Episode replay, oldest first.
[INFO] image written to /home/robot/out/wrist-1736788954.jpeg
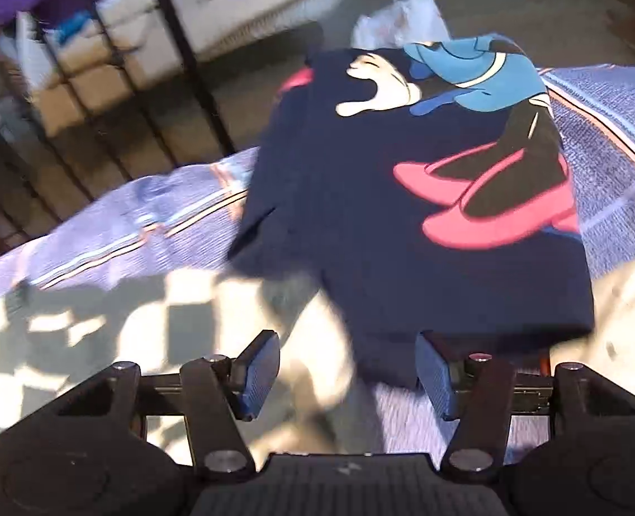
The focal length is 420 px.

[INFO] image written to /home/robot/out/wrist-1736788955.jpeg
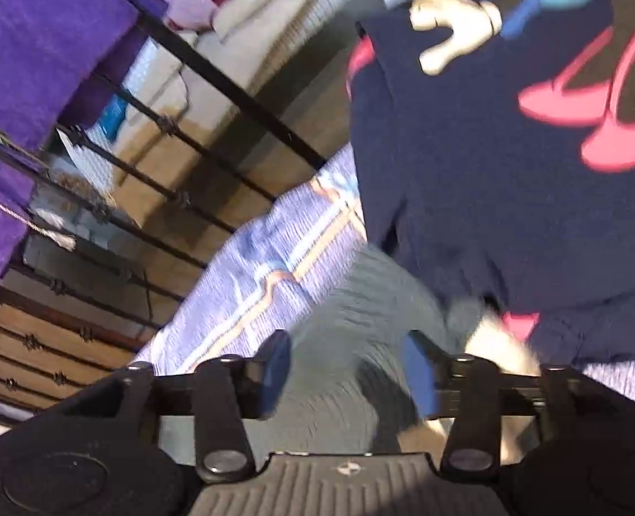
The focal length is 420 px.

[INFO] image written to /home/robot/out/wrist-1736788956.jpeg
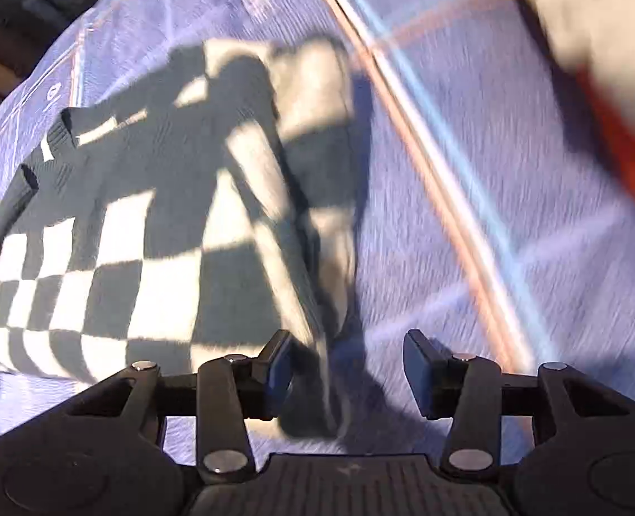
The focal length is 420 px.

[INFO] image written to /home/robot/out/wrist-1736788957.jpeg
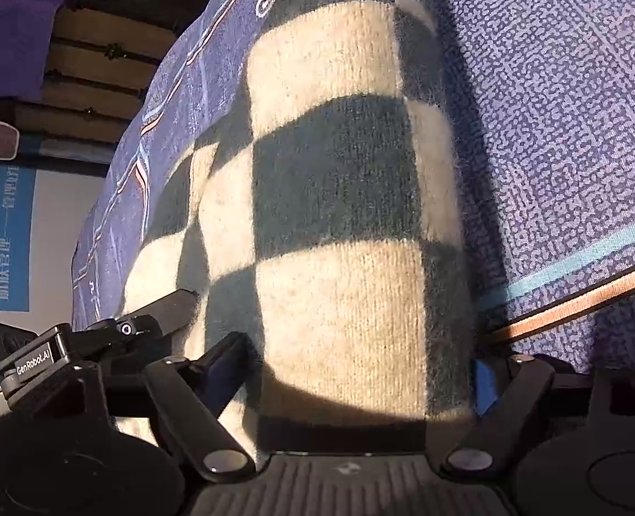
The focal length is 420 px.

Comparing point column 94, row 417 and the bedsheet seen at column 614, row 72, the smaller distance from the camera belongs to point column 94, row 417.
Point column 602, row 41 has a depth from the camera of 9.9 cm.
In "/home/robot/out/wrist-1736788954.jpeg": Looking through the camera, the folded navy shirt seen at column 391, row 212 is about 24.0 cm away.
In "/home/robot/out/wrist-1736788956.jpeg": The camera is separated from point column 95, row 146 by 33.2 cm.
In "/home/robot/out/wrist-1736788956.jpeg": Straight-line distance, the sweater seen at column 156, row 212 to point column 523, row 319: 23.0 cm.
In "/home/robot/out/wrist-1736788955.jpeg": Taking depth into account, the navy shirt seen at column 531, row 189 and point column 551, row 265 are 3.7 cm apart.
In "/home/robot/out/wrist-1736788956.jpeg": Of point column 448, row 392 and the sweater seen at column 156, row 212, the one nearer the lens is point column 448, row 392.
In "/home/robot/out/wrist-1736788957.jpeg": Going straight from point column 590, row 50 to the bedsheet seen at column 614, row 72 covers 1.2 cm.
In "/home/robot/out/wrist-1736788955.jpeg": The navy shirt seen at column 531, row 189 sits 16.7 cm from the camera.
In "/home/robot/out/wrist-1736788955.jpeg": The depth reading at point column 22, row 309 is 81.2 cm.
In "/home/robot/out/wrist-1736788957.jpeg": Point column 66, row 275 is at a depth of 100.5 cm.
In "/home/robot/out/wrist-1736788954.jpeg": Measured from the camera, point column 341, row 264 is 22.7 cm away.
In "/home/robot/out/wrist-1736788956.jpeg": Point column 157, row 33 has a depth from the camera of 35.0 cm.
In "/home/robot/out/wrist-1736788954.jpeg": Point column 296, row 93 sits 30.2 cm from the camera.
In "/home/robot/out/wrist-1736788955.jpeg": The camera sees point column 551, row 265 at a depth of 15.2 cm.
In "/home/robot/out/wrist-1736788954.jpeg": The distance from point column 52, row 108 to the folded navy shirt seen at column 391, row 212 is 127.6 cm.
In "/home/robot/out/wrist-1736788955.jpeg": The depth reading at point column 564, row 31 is 16.6 cm.
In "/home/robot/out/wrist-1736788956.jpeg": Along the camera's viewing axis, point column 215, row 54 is 27.2 cm out.
